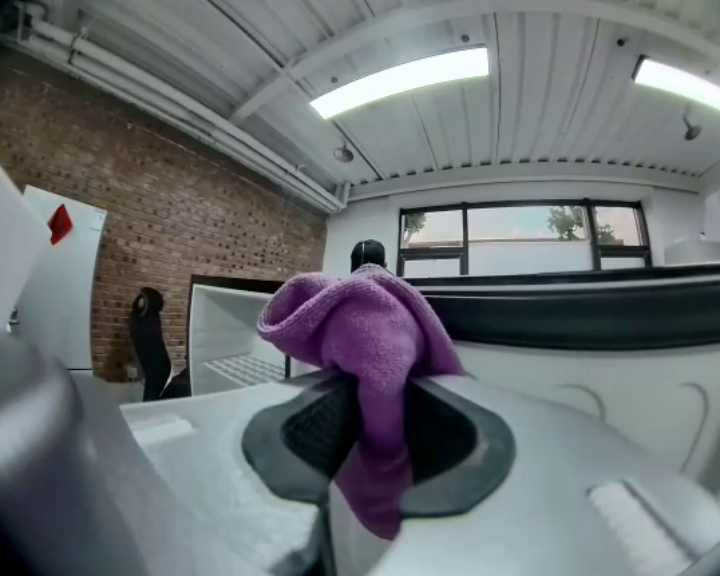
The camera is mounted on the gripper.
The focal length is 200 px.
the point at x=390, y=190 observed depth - 252.3 centimeters
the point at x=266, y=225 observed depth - 220.4 centimeters
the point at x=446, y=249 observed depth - 244.4 centimeters
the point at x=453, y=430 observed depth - 6.6 centimeters
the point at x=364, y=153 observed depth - 202.7 centimeters
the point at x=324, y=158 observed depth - 219.1 centimeters
